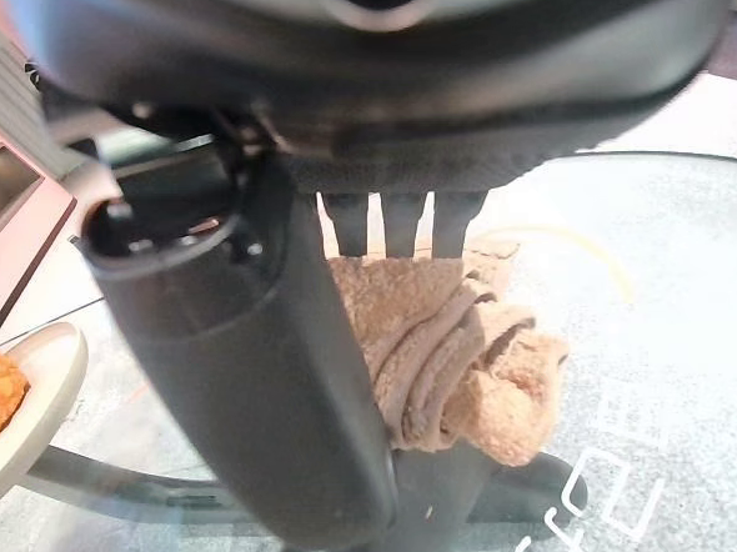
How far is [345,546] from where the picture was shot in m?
0.094

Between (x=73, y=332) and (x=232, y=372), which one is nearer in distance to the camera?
(x=232, y=372)

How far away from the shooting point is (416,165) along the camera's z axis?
0.065m

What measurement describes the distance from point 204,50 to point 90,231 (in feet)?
0.115

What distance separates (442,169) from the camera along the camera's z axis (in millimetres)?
66

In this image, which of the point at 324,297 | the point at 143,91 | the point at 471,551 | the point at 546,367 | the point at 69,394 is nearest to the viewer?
the point at 143,91

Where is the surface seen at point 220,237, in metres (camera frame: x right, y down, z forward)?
(-0.022, -0.006, 0.056)

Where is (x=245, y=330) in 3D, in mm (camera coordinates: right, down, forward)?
(-20, 9, 61)

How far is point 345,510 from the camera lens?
0.089m

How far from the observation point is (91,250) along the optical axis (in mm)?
58

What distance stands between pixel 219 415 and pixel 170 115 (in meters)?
0.050

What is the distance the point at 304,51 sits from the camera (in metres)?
0.045

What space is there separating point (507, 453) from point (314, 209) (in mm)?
95

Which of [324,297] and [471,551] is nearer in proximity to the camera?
[324,297]

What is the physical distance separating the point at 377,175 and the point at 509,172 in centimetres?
2.4

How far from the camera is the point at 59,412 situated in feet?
0.915

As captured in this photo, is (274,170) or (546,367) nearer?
(274,170)

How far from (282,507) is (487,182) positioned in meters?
0.082

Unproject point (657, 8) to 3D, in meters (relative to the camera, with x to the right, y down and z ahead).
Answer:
(0.031, -0.029, 0.042)

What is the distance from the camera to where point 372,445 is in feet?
0.296

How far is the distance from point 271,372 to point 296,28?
51 mm

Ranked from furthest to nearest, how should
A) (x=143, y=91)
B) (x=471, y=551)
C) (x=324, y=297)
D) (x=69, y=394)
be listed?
(x=471, y=551) > (x=69, y=394) > (x=324, y=297) > (x=143, y=91)

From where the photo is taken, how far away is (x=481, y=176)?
0.069 meters
